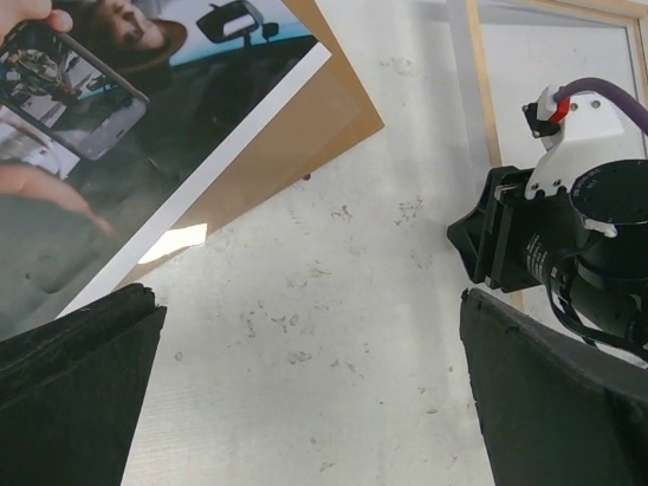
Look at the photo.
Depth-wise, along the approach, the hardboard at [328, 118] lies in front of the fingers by 11.7 in.
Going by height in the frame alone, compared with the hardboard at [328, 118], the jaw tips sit lower.
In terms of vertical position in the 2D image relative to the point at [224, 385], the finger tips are further up.
